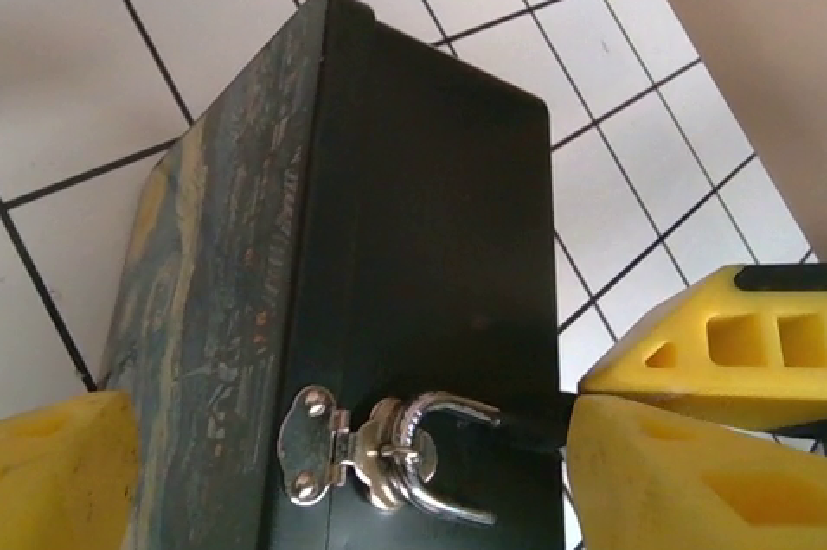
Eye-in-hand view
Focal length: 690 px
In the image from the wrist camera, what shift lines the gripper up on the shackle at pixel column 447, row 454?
0.9 inches right, 2.2 inches down
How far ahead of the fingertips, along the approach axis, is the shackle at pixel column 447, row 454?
1.7 inches
